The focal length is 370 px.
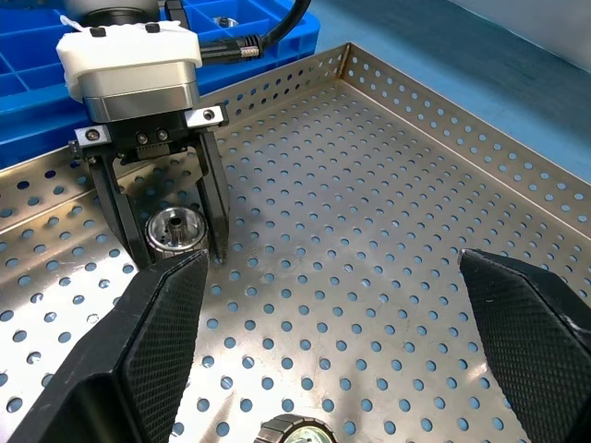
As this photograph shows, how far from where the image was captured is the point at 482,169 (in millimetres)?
332

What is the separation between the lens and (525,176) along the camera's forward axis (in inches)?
12.26

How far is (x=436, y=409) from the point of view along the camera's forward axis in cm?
19.6

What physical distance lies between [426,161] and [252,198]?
0.550ft

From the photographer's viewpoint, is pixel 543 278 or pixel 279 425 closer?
pixel 543 278

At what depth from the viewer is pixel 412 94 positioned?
13.64 inches

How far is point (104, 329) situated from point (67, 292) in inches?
6.43

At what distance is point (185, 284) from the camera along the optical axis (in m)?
0.085

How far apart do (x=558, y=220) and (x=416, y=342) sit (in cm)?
19.2

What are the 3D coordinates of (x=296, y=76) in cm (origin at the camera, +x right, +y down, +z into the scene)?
(0.5, -13.5, 33.5)

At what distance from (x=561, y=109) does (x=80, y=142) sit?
0.496 meters

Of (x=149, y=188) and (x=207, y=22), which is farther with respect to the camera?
(x=207, y=22)

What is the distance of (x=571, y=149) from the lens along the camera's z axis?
0.374m

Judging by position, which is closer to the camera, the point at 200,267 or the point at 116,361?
the point at 116,361

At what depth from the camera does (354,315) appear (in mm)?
222

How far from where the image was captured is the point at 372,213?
0.905 ft

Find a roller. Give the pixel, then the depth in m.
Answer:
(175, 231), 0.207 m

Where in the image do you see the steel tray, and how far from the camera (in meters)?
(387, 240), 0.262 meters

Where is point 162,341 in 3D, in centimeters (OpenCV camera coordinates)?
(-2.5, 2.3, 7.1)
